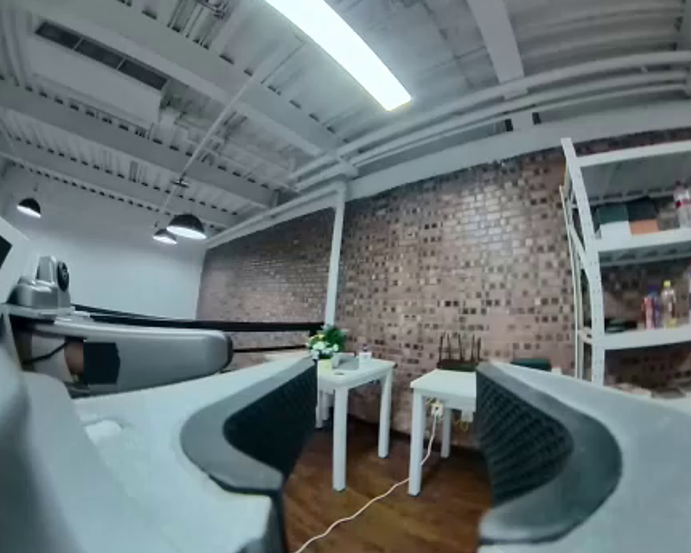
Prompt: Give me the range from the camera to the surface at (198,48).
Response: ~1.36m

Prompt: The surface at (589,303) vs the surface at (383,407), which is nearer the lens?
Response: The surface at (589,303)

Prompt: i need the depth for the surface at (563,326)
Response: ~1.20m

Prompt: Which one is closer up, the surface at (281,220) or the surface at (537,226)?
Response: The surface at (537,226)

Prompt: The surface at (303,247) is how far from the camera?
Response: ~3.18m

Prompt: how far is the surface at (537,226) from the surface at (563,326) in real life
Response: ~0.73m

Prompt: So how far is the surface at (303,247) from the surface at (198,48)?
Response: ~2.41m

